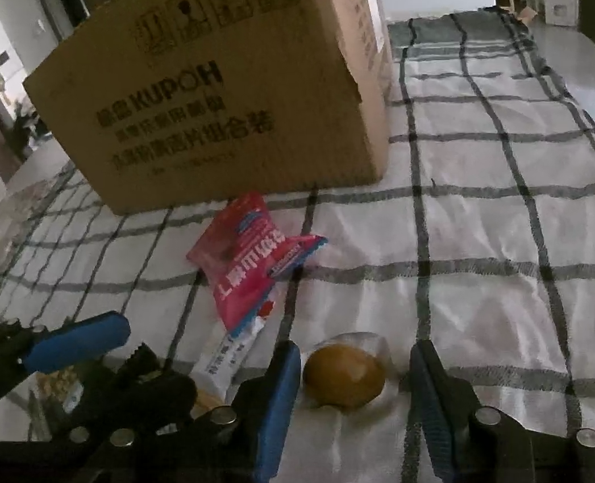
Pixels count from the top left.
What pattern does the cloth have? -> Dark checked lines on a pale background
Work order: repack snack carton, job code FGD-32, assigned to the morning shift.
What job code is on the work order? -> FGD-32
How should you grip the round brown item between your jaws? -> Gently, without squashing it
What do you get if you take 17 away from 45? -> Taking 17 away from 45 leaves 28.
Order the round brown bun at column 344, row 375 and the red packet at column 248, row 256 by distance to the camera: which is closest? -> round brown bun
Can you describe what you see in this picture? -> Gripper jaws reach toward a round brown item in clear wrapping on a checked cloth, with a pinkish-red packet and a printed cardboard box behind it.
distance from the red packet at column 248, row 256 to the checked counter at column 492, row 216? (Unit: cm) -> 11.6
